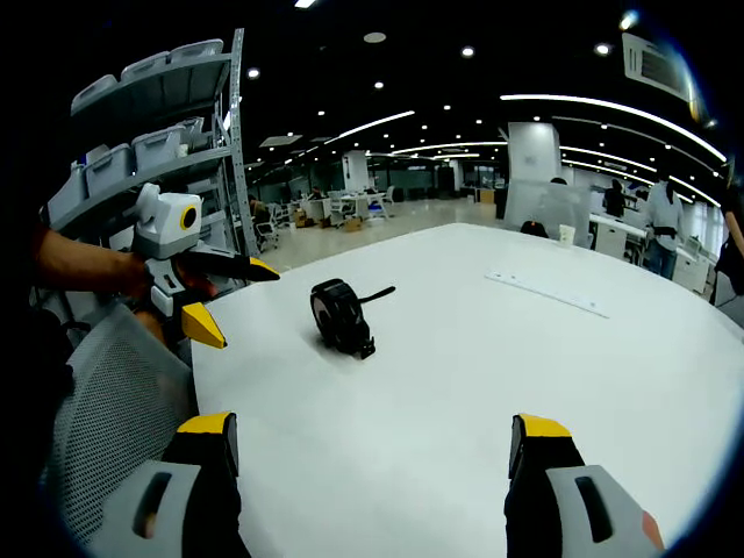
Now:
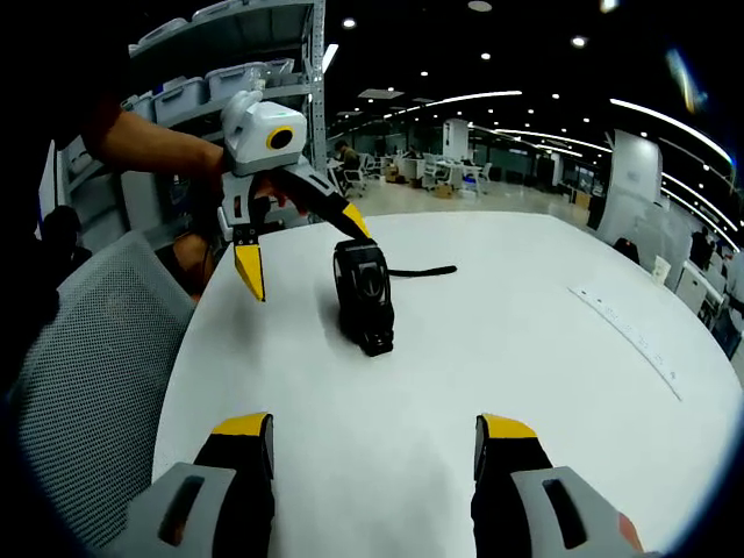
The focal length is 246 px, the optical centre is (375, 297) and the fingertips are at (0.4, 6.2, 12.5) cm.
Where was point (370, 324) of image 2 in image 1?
[356, 337]
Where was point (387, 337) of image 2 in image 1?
[370, 343]
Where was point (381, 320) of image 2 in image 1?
[361, 333]
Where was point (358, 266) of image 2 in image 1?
[339, 298]
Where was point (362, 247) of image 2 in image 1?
[335, 285]
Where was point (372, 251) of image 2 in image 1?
[343, 286]
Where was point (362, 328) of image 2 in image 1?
[351, 341]
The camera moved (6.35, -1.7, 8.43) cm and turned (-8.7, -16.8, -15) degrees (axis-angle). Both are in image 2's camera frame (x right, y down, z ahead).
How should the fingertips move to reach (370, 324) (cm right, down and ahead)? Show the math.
In image 1: (356, 337)
Lens distortion: small
With the camera's turn undone = (356, 337) rotated by (8.7, 16.8, 15) degrees = (423, 303)
Shift in x = 423 - 370 = 53 px
Pixels from centre = 423 - 375 = 48 px
Depth = (focal length * move right - pixels from centre * move ahead) / shift = (246 * 6.35 - 48 * 8.43) / 53 = (1562.1 - 404.64) / 53 = 1157.46 / 53 = 21.8 cm
Right of the camera = (x - centre x) * depth / focal length = (370 - 375) * 21.8 / 246 = -0.4 cm
Down from the camera = (y - centre y) * depth / focal length = (324 - 297) * 21.8 / 246 = 2.4 cm
From the fingertips = (right, down, depth) - fingertips = (-0.4, 2.4, 21.8) - (0.4, 6.2, 12.5) = (-0.8, -3.8, 9.3) cm
Would closing now pinch that exact spot? no
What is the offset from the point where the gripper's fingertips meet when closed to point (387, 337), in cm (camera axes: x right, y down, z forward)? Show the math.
In image 1: (370, 343)
Lens distortion: small
With the camera's turn undone = (370, 343) rotated by (8.7, 16.8, 15) degrees = (435, 313)
Shift in x = 435 - 387 = 48 px
Pixels from centre = 435 - 375 = 60 px
Depth = (focal length * move right - pixels from centre * move ahead) / shift = (246 * 6.35 - 60 * 8.43) / 48 = (1562.1 - 505.8) / 48 = 1056.3 / 48 = 22.0 cm
Right of the camera = (x - centre x) * depth / focal length = (387 - 375) * 22.0 / 246 = 1.1 cm
Down from the camera = (y - centre y) * depth / focal length = (337 - 297) * 22.0 / 246 = 3.6 cm
From the fingertips = (right, down, depth) - fingertips = (1.1, 3.6, 22.0) - (0.4, 6.2, 12.5) = (0.7, -2.6, 9.5) cm
Would closing now pinch that exact spot? no
